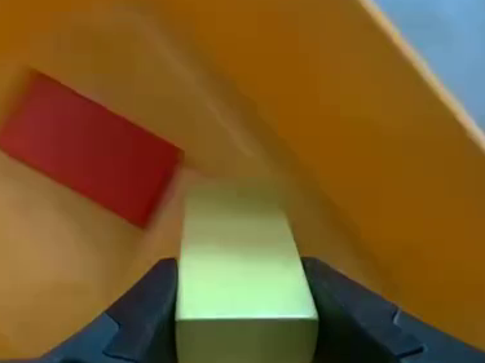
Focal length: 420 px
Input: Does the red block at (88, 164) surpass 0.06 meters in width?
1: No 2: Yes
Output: 1
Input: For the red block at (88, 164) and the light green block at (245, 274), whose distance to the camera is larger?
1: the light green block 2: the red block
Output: 2
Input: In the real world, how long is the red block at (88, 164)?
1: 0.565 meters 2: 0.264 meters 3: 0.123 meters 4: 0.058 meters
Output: 4
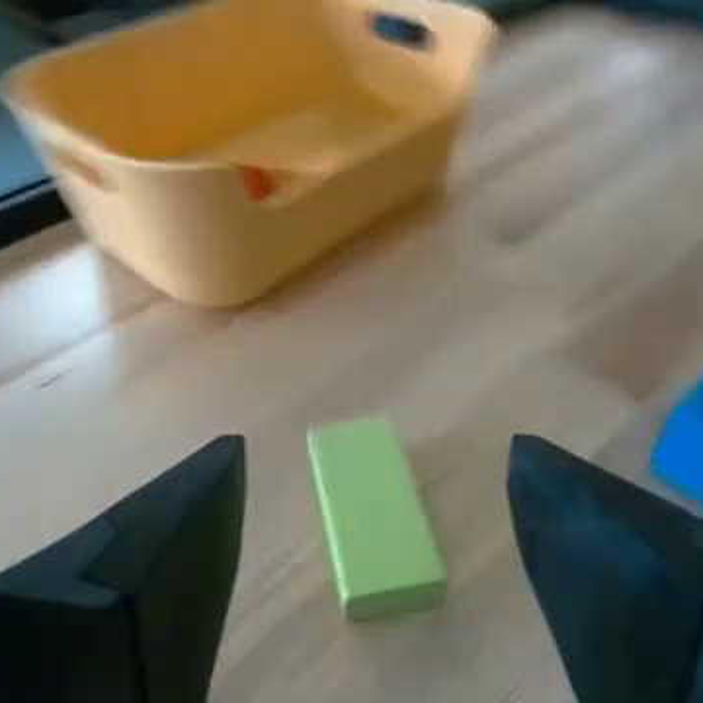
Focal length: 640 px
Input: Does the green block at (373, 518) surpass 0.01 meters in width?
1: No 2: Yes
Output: 2
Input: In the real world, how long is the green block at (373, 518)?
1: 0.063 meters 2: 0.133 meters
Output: 1
